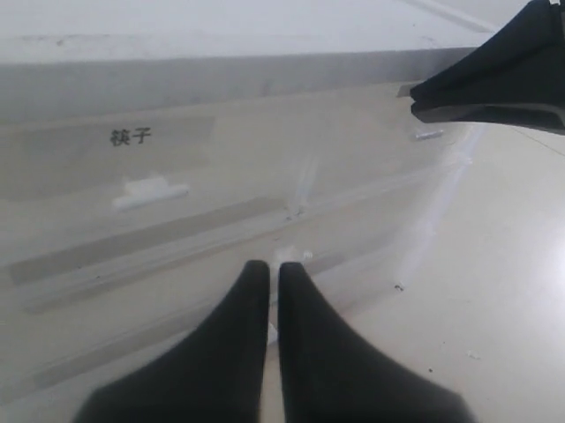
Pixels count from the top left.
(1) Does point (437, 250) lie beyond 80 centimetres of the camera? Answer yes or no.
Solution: No
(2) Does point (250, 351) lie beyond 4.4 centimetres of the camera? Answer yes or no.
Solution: Yes
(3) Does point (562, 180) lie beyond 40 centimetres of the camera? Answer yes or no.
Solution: Yes
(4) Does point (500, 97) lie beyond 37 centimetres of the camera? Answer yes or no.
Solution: No
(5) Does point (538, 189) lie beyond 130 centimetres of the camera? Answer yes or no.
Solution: No
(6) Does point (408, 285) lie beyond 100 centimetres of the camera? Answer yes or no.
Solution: No
